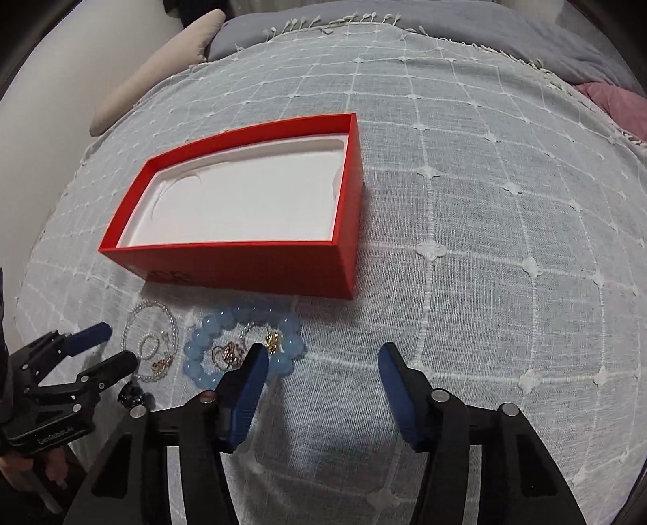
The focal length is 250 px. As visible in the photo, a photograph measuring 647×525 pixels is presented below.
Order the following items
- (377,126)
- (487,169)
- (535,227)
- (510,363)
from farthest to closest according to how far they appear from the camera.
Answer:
(377,126) > (487,169) > (535,227) > (510,363)

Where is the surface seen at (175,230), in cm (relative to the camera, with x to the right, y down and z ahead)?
(-9.8, -2.3, 14.4)

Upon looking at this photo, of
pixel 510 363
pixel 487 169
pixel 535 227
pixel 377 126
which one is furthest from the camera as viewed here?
pixel 377 126

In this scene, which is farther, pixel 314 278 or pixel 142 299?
pixel 142 299

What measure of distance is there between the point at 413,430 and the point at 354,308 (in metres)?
0.08

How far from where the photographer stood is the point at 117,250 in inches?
4.73

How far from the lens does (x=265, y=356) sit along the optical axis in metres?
0.11

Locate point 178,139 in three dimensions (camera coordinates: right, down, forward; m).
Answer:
(-0.208, -0.184, 0.287)

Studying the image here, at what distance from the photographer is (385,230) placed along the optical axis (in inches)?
5.92

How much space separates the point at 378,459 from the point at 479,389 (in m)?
0.06

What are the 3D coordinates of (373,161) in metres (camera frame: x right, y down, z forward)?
(0.039, -0.080, 0.182)

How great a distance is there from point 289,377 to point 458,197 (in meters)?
0.16

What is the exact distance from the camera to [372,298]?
132 mm

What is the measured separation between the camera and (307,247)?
0.09m

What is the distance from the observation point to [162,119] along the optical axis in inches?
14.73

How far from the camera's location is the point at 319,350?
0.411ft

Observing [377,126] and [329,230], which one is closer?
[329,230]

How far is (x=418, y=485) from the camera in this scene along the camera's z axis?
78 mm

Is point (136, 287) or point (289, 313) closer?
point (289, 313)

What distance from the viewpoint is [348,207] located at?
4.18 inches

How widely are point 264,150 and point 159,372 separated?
168 millimetres

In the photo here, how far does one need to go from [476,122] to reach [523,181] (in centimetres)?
8.6

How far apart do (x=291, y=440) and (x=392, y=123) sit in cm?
25.7
